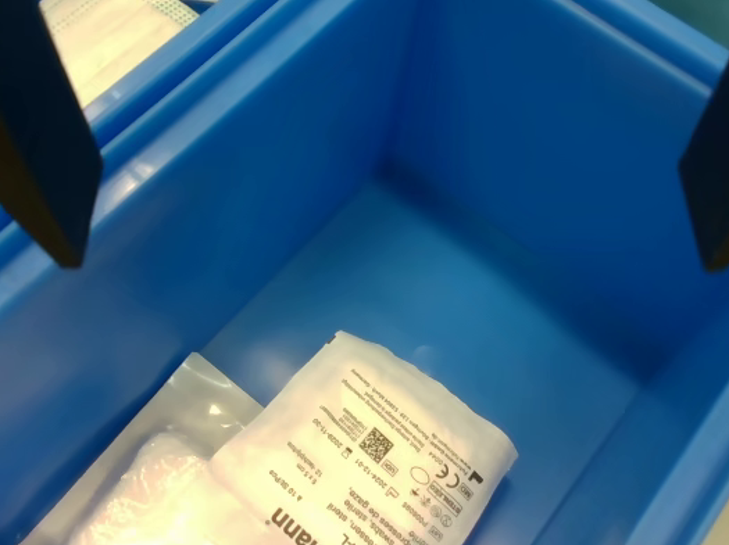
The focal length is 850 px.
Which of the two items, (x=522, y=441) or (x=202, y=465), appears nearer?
(x=202, y=465)

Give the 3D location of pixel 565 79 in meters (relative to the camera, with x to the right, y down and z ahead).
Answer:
(0.060, -0.057, 0.254)

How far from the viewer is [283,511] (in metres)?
0.261

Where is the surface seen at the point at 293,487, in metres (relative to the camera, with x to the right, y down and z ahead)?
(-0.022, 0.066, 0.265)

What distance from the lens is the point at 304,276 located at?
328 mm

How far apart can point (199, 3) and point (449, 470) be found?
24.0 cm

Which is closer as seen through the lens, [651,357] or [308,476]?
[308,476]

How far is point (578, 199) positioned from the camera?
289mm

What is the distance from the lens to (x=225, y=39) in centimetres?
21.8

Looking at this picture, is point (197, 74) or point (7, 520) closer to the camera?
point (197, 74)

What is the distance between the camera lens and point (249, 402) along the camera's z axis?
0.296m

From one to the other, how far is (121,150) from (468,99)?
0.133 meters

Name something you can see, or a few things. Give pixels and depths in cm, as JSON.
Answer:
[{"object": "cotton packet", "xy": [363, 456], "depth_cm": 27.1}, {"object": "puffier packet", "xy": [143, 522], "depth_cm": 25.4}, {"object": "bin", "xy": [525, 260], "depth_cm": 33.4}]

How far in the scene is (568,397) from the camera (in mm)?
318

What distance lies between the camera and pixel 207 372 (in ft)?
0.978

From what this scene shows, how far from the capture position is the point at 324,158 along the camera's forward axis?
293mm

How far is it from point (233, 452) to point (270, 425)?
0.014m

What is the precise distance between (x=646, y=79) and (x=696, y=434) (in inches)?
3.88
